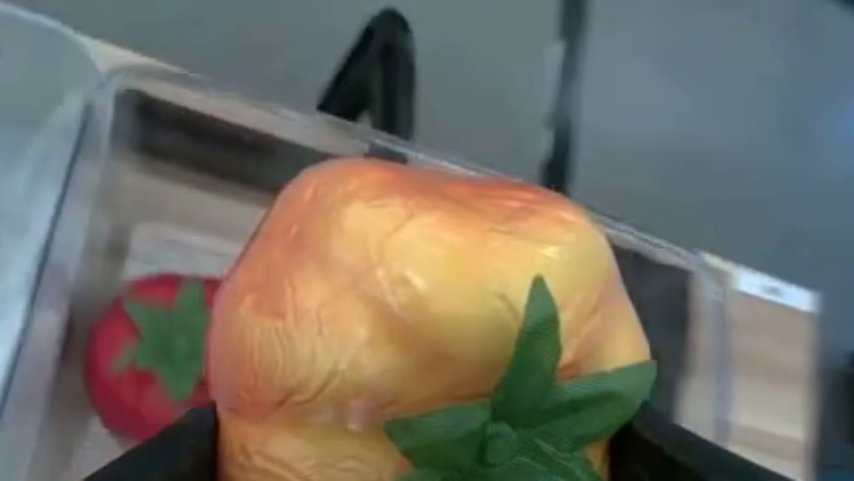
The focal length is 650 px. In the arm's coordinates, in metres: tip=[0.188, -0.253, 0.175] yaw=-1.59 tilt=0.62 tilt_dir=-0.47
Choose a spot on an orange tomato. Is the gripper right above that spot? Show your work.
Orange tomato: at (429, 392)
Where the gripper would land: (417, 433)
Error right in the image ~ -0.009 m
Error up in the image ~ 0.004 m
Image right, in the arm's axes = (cos(yaw), sin(yaw)) = (cos(-1.59), sin(-1.59)) = (-0.019, -1.000)
Image up, in the arm's axes = (-sin(yaw), cos(yaw)) = (1.000, -0.019)
Move = error right * image right + error up * image up = -0.009 * (-0.019, -1.000) + 0.004 * (1.000, -0.019) = (0.004, 0.009) m
Goal = tip + move = (0.188, -0.253) + (0.004, 0.009) = (0.192, -0.244) m
Distance to move = sqrt(0.004**2 + 0.009**2) = 0.010 m
Lined up (within 0.02 m)? 0.010 < 0.02, so yes
